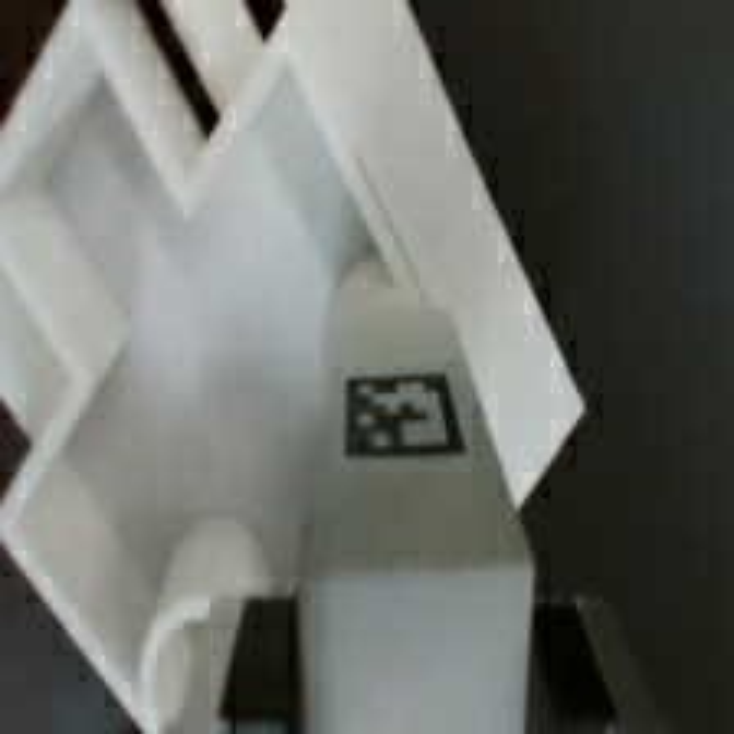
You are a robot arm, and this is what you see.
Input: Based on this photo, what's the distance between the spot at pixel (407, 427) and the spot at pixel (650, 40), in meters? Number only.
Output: 0.116
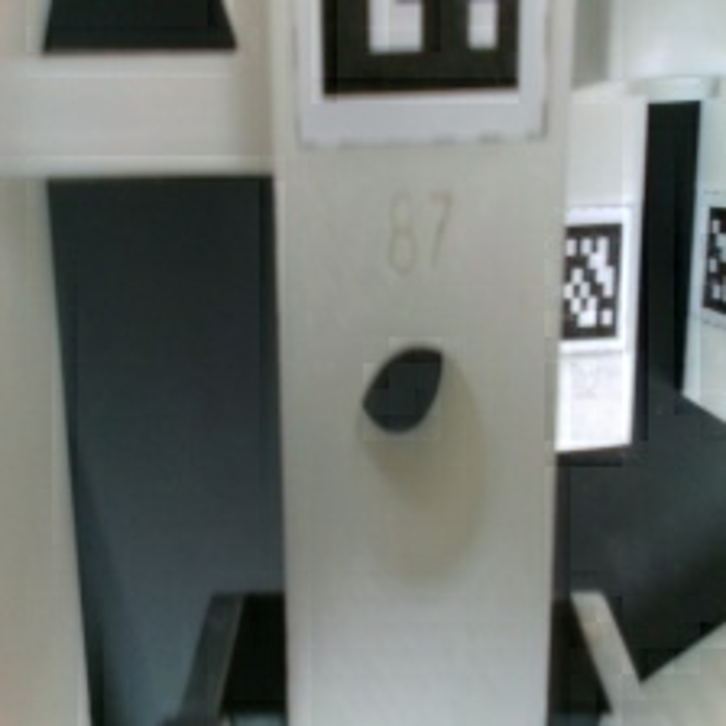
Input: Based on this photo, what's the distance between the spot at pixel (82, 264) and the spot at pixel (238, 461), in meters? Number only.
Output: 0.066
